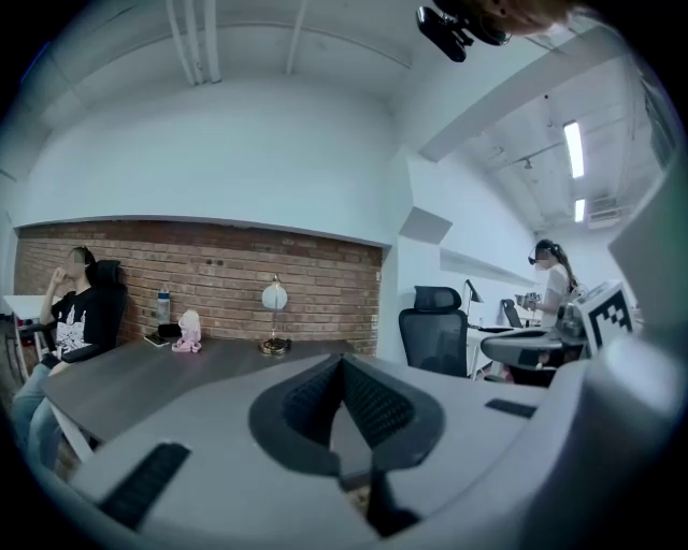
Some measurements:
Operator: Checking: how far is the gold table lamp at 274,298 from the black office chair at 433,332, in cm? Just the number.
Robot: 91.3
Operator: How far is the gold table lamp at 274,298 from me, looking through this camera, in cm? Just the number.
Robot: 77.8
